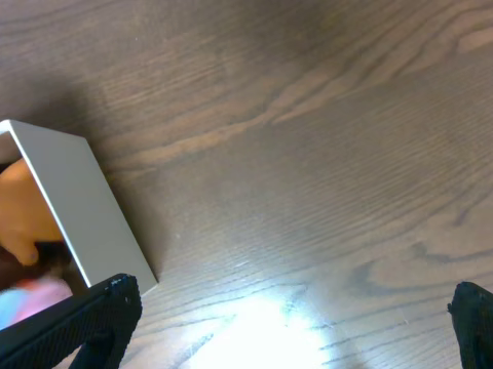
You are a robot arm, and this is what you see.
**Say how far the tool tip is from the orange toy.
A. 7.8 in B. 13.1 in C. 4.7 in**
B

